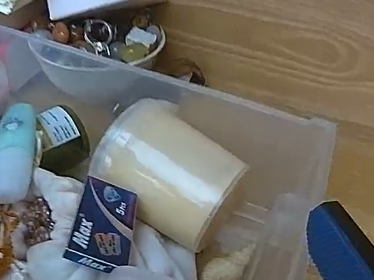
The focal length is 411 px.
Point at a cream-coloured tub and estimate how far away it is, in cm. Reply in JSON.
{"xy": [174, 171], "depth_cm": 18.7}
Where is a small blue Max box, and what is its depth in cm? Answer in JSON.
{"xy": [101, 231], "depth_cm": 16.2}
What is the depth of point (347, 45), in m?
0.299
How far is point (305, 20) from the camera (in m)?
0.304
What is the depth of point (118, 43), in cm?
30.3
